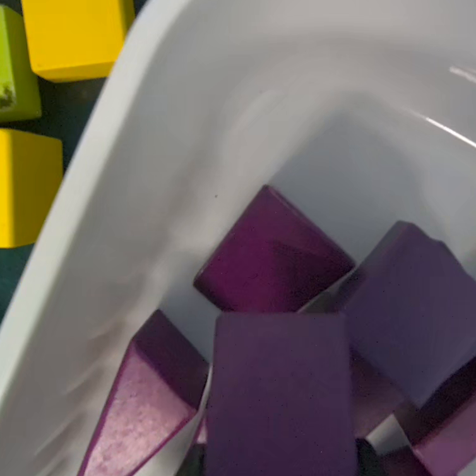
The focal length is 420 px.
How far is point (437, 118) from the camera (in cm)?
13.9
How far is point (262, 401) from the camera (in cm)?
8.4
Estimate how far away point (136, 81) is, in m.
0.08
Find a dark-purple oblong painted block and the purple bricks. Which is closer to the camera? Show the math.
Dark-purple oblong painted block: pixel (279, 398), depth ≈ 8.4 cm
Purple bricks: pixel (273, 259), depth ≈ 11.7 cm
Depths: 8.4 < 11.7
Closer: dark-purple oblong painted block
